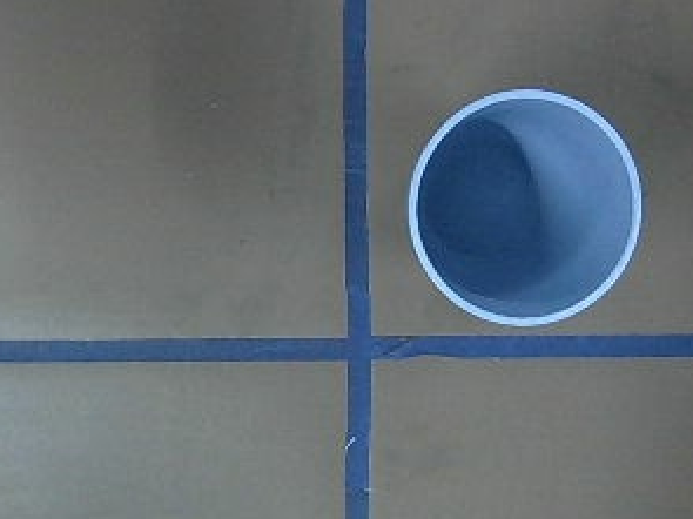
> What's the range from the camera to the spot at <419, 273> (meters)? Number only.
0.47
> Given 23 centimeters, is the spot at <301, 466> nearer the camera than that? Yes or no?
no
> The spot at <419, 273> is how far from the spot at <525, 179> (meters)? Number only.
0.06
